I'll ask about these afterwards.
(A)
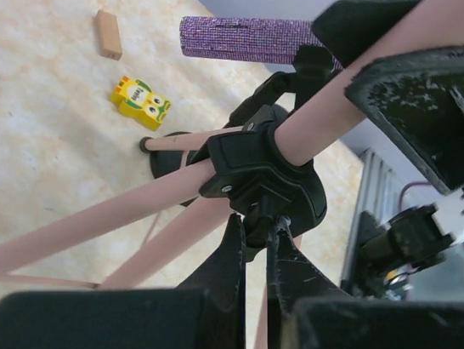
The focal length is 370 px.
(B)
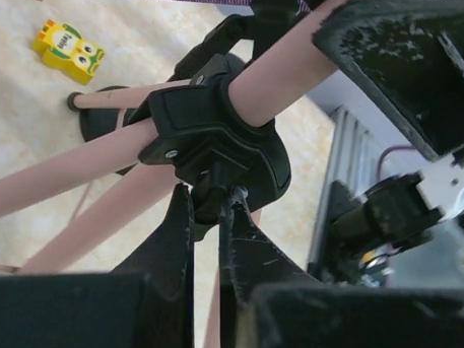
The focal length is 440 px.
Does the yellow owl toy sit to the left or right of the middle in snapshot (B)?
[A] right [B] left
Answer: [B]
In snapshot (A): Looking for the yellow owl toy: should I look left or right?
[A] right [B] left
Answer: [B]
